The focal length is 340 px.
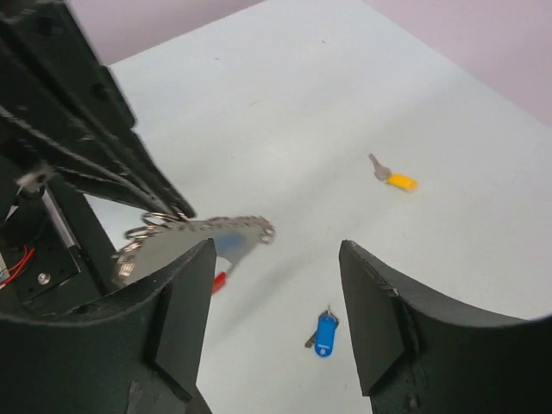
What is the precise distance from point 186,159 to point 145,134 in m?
0.088

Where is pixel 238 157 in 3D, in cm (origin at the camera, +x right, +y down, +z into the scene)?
(-6.5, -8.1, 53.2)

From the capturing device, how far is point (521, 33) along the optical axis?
54.3cm

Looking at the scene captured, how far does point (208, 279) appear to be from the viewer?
134 millimetres

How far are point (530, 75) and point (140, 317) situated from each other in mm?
715

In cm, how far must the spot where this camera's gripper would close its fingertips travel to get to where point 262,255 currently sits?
30.9

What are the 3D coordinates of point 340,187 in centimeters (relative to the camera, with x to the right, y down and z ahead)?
(9.1, -3.2, 51.0)

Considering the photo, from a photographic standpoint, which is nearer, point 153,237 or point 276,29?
point 153,237

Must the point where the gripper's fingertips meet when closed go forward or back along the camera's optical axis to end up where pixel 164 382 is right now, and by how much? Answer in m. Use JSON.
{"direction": "back", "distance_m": 0.065}

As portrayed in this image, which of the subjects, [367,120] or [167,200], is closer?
[167,200]

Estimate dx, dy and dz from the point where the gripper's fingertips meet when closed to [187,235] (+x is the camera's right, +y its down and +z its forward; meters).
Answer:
(-0.053, -0.001, 0.050)

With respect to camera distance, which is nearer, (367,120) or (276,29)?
(367,120)

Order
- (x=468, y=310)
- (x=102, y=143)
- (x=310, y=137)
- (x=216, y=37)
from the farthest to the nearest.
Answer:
(x=216, y=37)
(x=310, y=137)
(x=102, y=143)
(x=468, y=310)

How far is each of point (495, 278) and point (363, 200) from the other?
20.3 cm

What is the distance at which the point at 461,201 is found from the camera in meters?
0.503

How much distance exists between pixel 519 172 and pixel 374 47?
35.5 centimetres

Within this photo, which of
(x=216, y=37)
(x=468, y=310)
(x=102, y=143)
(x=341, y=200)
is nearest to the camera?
(x=468, y=310)

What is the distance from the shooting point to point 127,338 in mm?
65

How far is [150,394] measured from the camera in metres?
0.077

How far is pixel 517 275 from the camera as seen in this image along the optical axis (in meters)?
0.449

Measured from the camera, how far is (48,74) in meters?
0.152

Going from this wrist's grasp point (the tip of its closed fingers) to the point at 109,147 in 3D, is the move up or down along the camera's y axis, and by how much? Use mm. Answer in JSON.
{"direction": "up", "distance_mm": 48}

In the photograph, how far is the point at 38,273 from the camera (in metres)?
0.429

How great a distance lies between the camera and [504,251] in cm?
46.6

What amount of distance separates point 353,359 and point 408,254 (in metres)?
0.160

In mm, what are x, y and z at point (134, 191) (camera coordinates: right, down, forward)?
(-80, -9, 186)

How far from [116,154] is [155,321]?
123 mm
